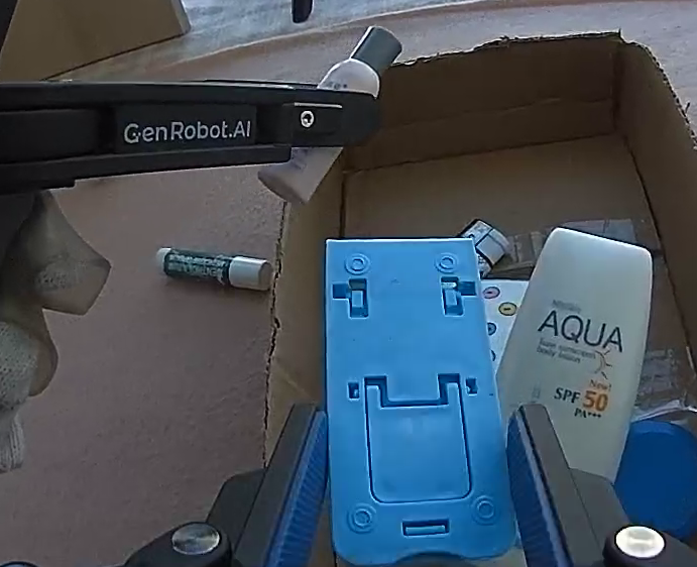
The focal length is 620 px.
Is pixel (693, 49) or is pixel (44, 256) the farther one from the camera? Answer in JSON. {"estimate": "pixel (693, 49)"}
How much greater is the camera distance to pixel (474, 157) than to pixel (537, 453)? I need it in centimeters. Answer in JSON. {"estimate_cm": 21}
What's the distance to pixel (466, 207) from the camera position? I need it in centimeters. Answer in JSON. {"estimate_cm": 29}
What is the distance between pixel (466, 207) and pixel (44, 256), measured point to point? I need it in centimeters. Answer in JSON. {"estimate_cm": 21}
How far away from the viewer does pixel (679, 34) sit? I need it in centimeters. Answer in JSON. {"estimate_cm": 33}
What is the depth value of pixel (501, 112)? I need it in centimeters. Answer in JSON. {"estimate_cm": 29}
